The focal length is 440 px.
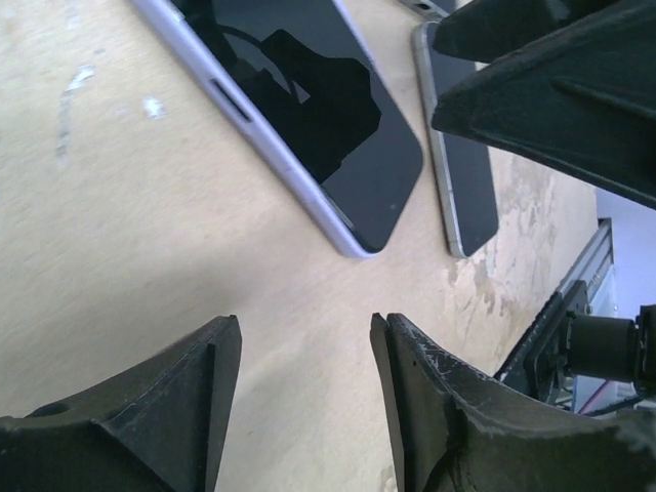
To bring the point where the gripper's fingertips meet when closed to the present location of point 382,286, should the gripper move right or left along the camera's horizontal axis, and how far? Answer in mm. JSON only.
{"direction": "right", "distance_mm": 35}

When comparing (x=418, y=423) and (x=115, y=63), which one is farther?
(x=115, y=63)

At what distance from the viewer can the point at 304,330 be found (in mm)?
191

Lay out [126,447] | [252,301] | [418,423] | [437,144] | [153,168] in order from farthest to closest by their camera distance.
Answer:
[437,144] → [252,301] → [153,168] → [418,423] → [126,447]

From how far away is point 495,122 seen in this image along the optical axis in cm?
13.6

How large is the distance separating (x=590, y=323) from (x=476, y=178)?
0.806 ft

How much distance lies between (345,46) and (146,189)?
0.353 feet

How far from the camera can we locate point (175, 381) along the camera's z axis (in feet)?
0.295

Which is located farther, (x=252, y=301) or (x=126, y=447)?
(x=252, y=301)

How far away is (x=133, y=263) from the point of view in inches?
5.37

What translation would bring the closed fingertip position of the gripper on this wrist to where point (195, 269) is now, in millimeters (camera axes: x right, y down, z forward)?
(-40, -18, 4)

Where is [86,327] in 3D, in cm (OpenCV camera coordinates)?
(-6.9, 2.3, 12.7)

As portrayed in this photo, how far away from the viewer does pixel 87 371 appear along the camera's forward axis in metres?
0.126

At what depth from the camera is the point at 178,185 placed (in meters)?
0.148

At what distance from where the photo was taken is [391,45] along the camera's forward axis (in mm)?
240

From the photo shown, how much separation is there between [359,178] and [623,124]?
101 mm

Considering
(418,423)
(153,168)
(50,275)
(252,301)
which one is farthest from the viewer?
(252,301)

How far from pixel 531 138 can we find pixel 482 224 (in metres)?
0.175

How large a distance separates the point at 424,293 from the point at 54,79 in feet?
0.696

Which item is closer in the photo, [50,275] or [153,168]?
[50,275]

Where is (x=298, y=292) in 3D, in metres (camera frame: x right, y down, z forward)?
(-0.012, 0.020, 0.189)

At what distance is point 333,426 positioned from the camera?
206 mm

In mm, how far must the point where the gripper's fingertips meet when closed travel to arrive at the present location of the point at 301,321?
43

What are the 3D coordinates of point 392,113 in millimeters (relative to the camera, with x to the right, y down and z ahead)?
(31, -65, 215)

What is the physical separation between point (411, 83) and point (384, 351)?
0.175m

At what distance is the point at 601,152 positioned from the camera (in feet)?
0.438

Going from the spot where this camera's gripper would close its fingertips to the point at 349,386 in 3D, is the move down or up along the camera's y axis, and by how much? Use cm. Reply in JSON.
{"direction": "down", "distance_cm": 4.2}
